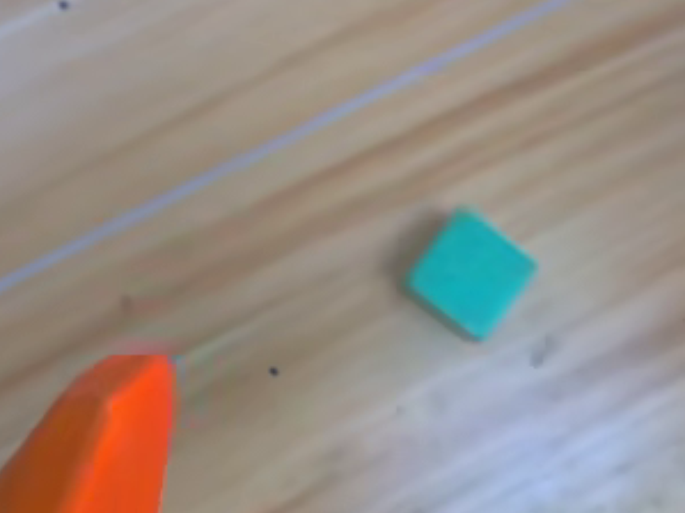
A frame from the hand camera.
**Question:** Point column 42, row 278 is how far from the camera?
**Answer:** 40.0 cm

**Question:** Not the pixel distance, the real one: how far is point column 436, row 26 from point column 42, row 278?
**Answer:** 20.7 cm

**Question:** Is point column 246, row 298 more than 30 cm from where the picture was taken? Yes or no?
**Answer:** yes

**Question:** How far does the camera sit from point column 266, row 461?
**Answer:** 39.5 cm

